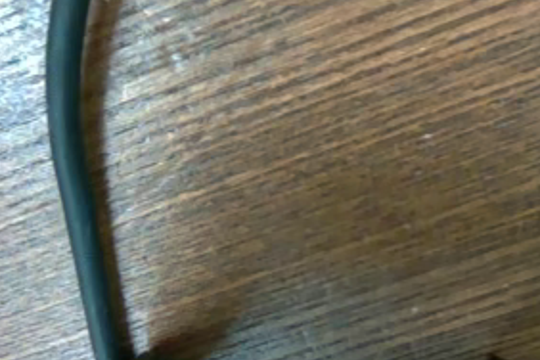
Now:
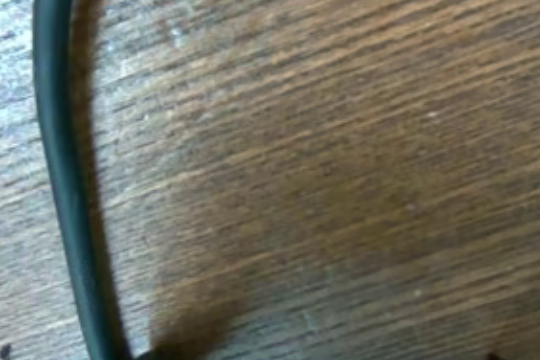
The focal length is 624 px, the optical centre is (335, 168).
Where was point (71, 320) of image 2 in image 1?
[74, 337]
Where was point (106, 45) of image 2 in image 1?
[108, 69]
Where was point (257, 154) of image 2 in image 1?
[256, 175]
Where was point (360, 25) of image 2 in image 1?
[357, 50]
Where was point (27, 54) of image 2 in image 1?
[31, 79]
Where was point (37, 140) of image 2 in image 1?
[42, 162]
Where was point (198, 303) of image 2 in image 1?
[198, 320]
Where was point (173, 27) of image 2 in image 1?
[174, 53]
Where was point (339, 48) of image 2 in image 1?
[336, 73]
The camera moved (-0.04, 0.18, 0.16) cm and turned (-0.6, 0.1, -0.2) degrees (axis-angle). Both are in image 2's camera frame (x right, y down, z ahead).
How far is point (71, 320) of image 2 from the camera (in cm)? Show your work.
Match in image 1: (74, 337)
Lens distortion: small
Without the rotation = (74, 337) rotated by (0.6, -0.1, 0.2) degrees = (73, 329)
Parallax in y = 329 − 320 = 9 px, too small to triangulate
Depth by eye ≈ 9.3 cm
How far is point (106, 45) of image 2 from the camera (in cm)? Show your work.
Match in image 1: (108, 69)
Lens distortion: small
Without the rotation = (108, 69) rotated by (0.6, -0.1, 0.2) degrees = (107, 61)
Parallax in y = 61 − 45 = 16 px
Pixels from centre = 61 − 168 = -107 px
Depth = (focal length × move down − pixels from centre × move ahead) ÷ parallax = (624 × 0.18 − (-107) × 0.16) ÷ 16 = (112.32 − (-17.12)) ÷ 16 = 129.44 ÷ 16 = 8.1 cm
